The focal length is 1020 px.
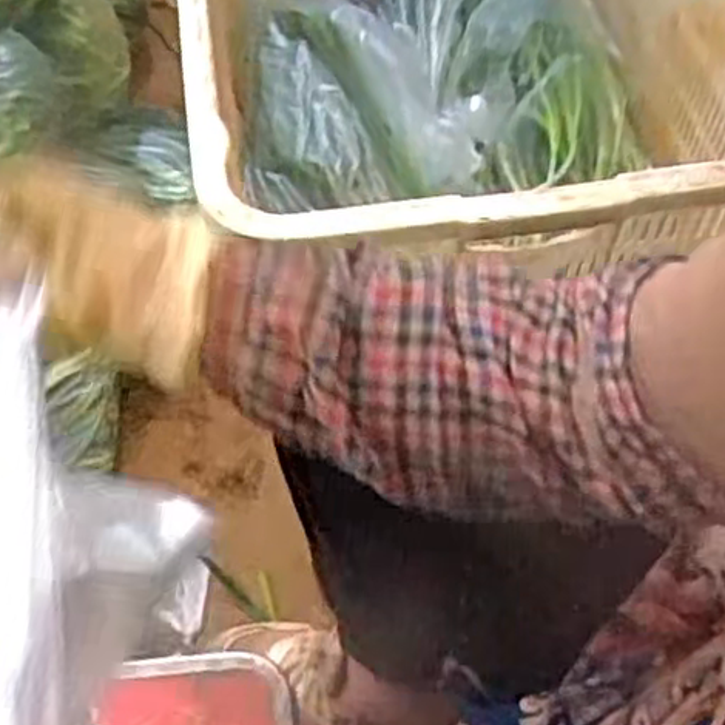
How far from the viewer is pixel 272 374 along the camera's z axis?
0.40 meters

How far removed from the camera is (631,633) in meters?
0.48

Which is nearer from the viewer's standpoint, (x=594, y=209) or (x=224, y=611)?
(x=594, y=209)

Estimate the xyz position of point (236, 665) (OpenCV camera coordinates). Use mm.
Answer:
(-78, 186, 640)

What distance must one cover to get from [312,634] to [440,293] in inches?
19.45

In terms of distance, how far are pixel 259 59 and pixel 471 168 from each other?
0.24 metres

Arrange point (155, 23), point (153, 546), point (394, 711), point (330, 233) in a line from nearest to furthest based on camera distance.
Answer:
point (153, 546), point (330, 233), point (394, 711), point (155, 23)

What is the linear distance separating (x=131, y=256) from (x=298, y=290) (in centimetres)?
7.0

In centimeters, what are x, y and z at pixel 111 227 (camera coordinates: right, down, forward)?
(-10.1, -5.5, 40.6)

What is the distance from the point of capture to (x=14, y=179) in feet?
3.05

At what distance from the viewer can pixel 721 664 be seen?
0.47m

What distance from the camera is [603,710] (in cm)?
49.4

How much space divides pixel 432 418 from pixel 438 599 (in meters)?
0.33

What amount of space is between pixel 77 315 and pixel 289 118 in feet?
1.85

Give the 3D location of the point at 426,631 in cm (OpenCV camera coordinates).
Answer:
(4.3, 18.2, 71.0)

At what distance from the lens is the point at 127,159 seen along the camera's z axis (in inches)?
41.18

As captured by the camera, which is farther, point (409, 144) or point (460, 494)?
point (409, 144)

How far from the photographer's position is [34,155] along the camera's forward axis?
934 millimetres

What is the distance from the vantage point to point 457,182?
88.8cm

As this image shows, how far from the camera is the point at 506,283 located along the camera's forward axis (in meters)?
0.41

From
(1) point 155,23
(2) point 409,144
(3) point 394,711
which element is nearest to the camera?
(3) point 394,711

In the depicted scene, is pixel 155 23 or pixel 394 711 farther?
pixel 155 23

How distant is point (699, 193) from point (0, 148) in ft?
1.98
